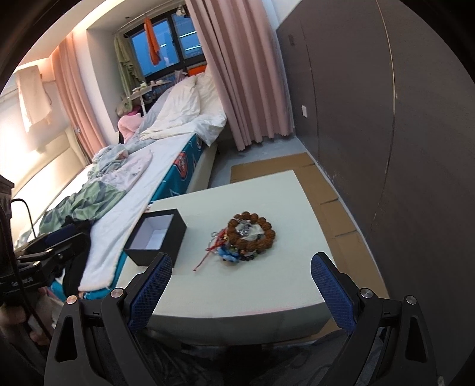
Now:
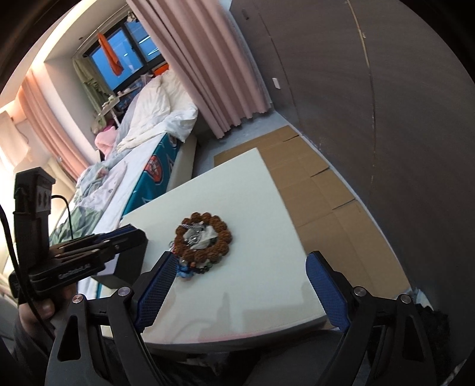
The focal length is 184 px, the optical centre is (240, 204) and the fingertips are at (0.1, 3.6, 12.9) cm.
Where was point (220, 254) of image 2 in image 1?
[265, 247]
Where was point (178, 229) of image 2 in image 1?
[231, 222]
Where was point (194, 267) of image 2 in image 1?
[243, 254]
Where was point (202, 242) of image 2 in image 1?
[252, 236]
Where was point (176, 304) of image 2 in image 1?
[221, 284]
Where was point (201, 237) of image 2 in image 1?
[251, 231]
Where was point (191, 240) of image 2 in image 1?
[243, 232]
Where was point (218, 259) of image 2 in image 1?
[263, 251]
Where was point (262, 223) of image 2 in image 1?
[300, 230]
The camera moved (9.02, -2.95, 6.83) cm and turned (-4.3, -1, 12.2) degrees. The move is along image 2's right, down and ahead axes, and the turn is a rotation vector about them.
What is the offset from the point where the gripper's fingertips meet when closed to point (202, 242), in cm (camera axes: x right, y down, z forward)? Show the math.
In image 1: (252, 236)
Lens distortion: small
Without the rotation = (252, 236) rotated by (4.3, 1, -12.2) degrees = (260, 219)
Parallax in x = 260 - 202 = 58 px
Pixels from centre = 260 - 240 = 20 px
Depth = (focal length * move right - pixels from centre * move ahead) / parallax = (184 * 9.02 - 20 * 6.83) / 58 = (1659.68 - 136.6) / 58 = 1523.08 / 58 = 26.3 cm
Right of the camera ~ -5.5 cm
Down from the camera ~ 5.6 cm
From the fingertips = (right, down, depth) - fingertips = (-5.5, 5.6, 26.3) - (0.1, 3.6, 12.9) = (-5.6, 2.0, 13.4) cm
Would the fingertips close on that exact spot? no
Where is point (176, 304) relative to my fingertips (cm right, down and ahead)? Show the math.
In image 1: (221, 284)
Lens distortion: too large to triangulate
Depth ~ 22.2 cm
Right of the camera ~ -9.1 cm
Down from the camera ~ 14.2 cm
From the fingertips = (right, down, depth) - fingertips = (-9.1, 14.2, 22.2) - (0.1, 3.6, 12.9) = (-9.2, 10.6, 9.3) cm
Would the fingertips close on that exact spot? no
